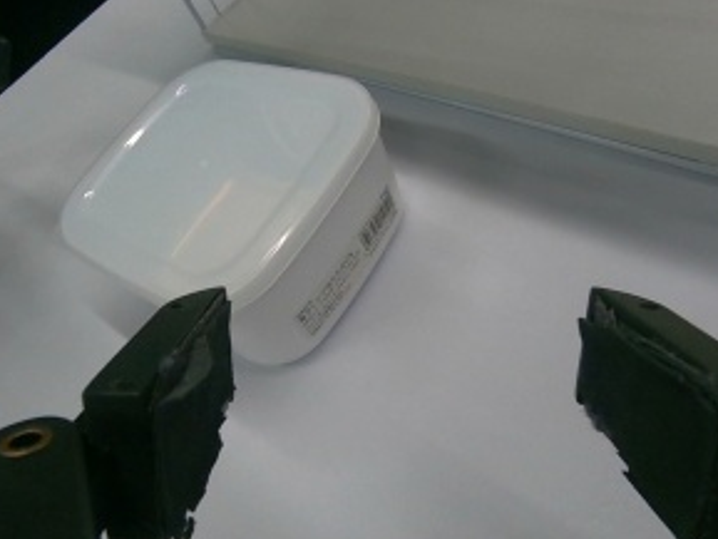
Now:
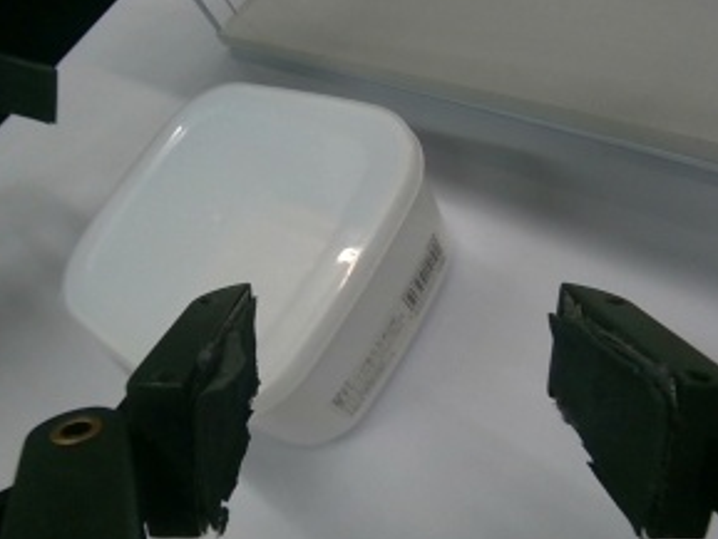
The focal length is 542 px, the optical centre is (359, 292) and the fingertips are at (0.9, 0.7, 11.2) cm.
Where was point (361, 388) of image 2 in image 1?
[321, 311]
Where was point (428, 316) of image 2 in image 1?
[381, 262]
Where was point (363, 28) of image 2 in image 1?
[334, 30]
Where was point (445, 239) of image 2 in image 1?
[396, 195]
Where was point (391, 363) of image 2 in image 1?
[349, 293]
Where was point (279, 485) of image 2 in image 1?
[246, 405]
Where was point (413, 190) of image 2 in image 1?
[368, 145]
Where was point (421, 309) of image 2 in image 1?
[375, 249]
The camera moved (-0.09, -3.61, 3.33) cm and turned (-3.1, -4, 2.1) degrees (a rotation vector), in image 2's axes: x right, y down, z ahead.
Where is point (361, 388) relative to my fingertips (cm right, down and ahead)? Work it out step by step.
Same point in image 1: (321, 311)
Lens distortion: small
Corrected for the turn = (321, 311) rotated by (3.1, 4, -2.1) degrees = (359, 282)
Disparity in y = 282 − 388 = -106 px
Pixels from centre = 282 − 292 = -10 px
Depth = (focal length × move down − pixels from centre × move ahead) / disparity = (542 × (-3.61) − (-10) × 3.33) / (-106) = (-1956.62 − (-33.3)) / (-106) = -1923.32 / (-106) = 18.1 cm
Right of the camera = (x − centre x) × depth / focal length = (361 − 359) × 18.1 / 542 = 0.1 cm
Down from the camera = (y − centre y) × depth / focal length = (388 − 292) × 18.1 / 542 = 3.2 cm
Offset = (right, down, depth) − fingertips = (0.1, 3.2, 18.1) − (0.9, 0.7, 11.2) = (-0.8, 2.5, 6.9) cm
Between the fingers? no
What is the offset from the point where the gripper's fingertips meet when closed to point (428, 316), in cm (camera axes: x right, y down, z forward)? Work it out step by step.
Same point in image 1: (381, 262)
Lens distortion: small
Corrected for the turn = (381, 262) rotated by (3.1, 4, -2.1) degrees = (418, 231)
Disparity in y = 231 − 316 = -85 px
Pixels from centre = 231 − 292 = -61 px
Depth = (focal length × move down − pixels from centre × move ahead) / disparity = (542 × (-3.61) − (-61) × 3.33) / (-85) = (-1956.62 − (-203.13)) / (-85) = -1753.49 / (-85) = 20.6 cm
Right of the camera = (x − centre x) × depth / focal length = (428 − 359) × 20.6 / 542 = 2.6 cm
Down from the camera = (y − centre y) × depth / focal length = (316 − 292) × 20.6 / 542 = 0.9 cm
Offset = (right, down, depth) − fingertips = (2.6, 0.9, 20.6) − (0.9, 0.7, 11.2) = (1.7, 0.2, 9.4) cm
Between the fingers? no
